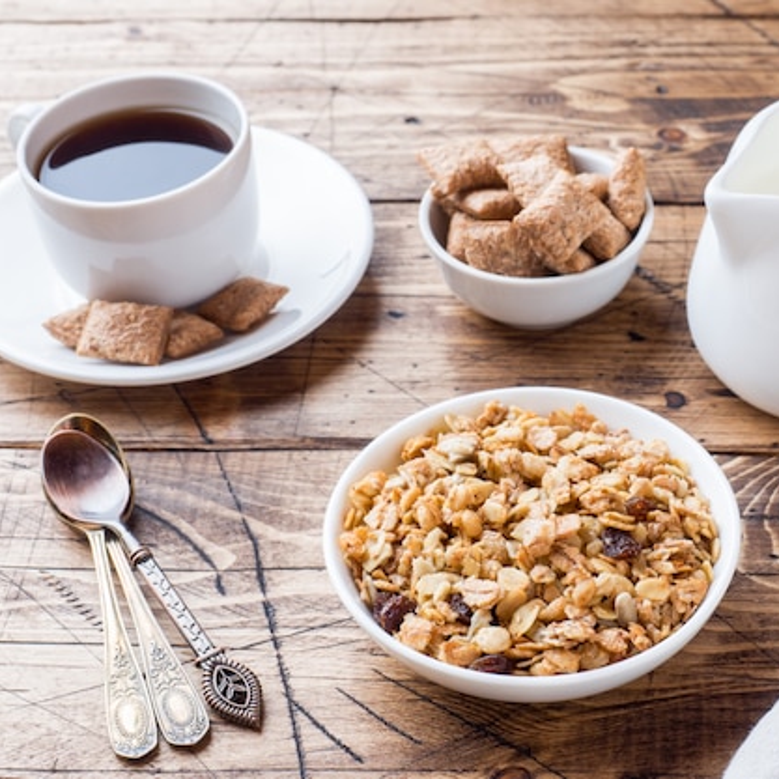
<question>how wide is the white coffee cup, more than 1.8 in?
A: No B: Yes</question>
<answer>B</answer>
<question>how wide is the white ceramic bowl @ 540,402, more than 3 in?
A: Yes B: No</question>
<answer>A</answer>
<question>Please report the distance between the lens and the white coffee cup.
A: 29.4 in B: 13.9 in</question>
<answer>A</answer>
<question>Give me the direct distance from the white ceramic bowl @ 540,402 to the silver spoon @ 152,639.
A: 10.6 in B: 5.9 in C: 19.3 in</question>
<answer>B</answer>
